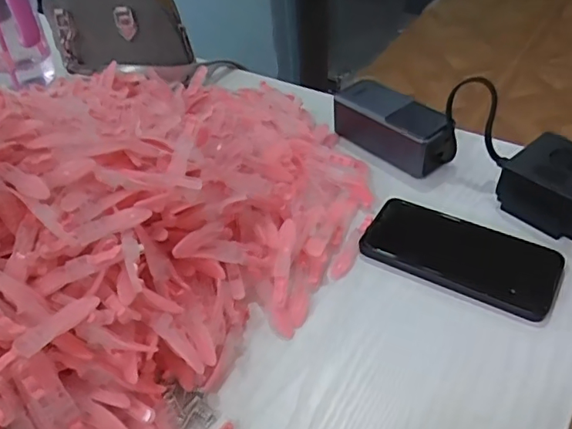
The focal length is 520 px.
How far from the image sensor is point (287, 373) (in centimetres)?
39.1

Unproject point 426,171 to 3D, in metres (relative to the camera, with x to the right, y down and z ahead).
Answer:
(0.145, -0.044, 0.538)

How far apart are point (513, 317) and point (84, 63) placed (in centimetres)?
58.8

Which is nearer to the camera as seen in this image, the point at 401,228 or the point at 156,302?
the point at 156,302

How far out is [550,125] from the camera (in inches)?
87.51

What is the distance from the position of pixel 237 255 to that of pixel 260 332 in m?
0.064

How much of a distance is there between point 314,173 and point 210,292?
0.169 metres

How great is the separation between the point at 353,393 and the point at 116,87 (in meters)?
0.442

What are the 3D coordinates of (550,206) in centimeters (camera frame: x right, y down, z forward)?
(23.0, -0.7, 45.4)

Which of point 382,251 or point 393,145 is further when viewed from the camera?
point 393,145

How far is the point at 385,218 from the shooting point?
47.9 centimetres

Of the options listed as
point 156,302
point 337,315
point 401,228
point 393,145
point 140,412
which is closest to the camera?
point 140,412

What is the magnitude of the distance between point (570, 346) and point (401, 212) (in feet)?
0.575

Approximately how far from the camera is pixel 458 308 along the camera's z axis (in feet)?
1.390

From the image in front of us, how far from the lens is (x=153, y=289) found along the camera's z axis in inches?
15.58

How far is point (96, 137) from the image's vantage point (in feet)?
1.359

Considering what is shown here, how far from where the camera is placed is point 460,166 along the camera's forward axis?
1.777 feet

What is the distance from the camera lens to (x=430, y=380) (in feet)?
1.267

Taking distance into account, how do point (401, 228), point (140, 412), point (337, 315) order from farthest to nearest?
1. point (401, 228)
2. point (337, 315)
3. point (140, 412)

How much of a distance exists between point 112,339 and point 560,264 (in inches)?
13.98

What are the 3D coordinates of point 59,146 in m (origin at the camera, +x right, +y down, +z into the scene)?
(-0.181, -0.054, 0.417)

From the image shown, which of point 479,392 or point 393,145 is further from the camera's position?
point 393,145

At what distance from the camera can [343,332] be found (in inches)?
16.41
